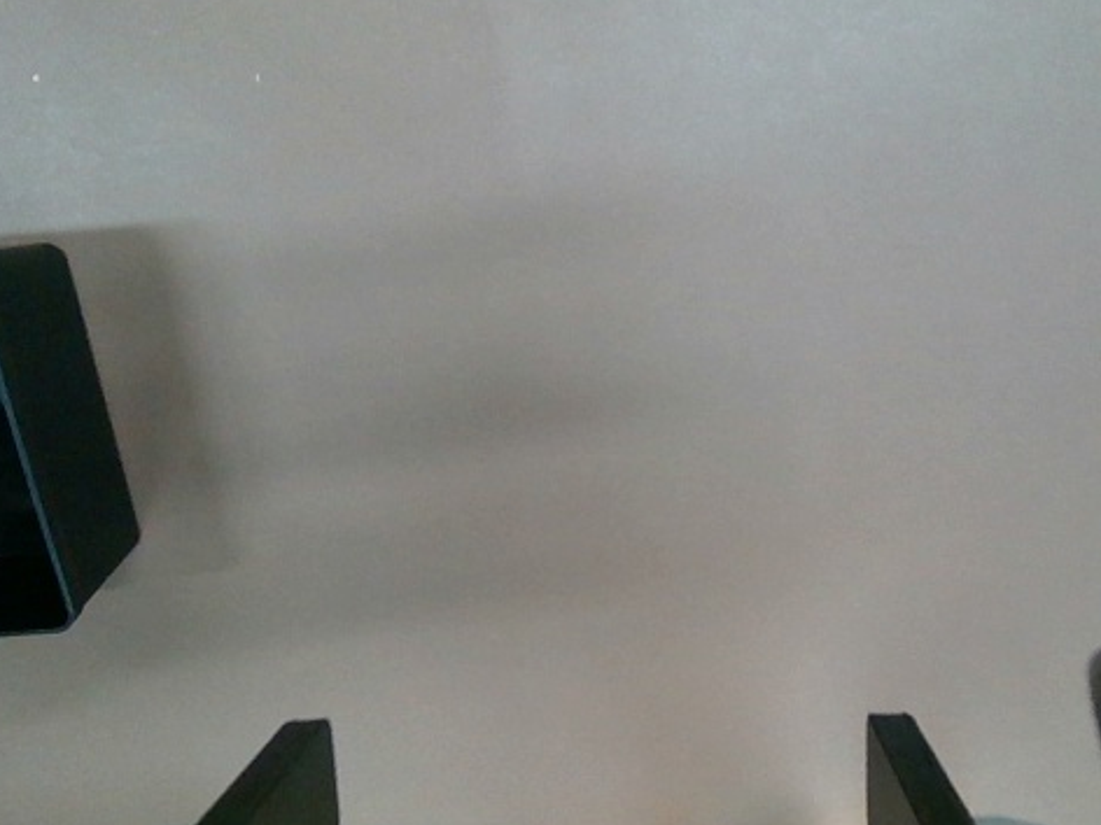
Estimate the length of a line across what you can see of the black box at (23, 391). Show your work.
Physical span ~ 24.9 cm
Edge pixels: (23, 248), (23, 632)
Span in the image = 632 - 248 = 384 px
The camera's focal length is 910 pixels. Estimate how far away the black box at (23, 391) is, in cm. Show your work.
Depth = focal length * physical span / span in the image = 910 * 24.9 / 384 = 59.0 cm
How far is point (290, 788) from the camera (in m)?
0.13
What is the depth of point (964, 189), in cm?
59.2
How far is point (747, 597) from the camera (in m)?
0.68
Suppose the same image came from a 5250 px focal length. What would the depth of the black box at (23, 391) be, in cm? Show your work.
Depth = focal length * physical span / span in the image = 5250 * 24.9 / 384 = 340.4 cm
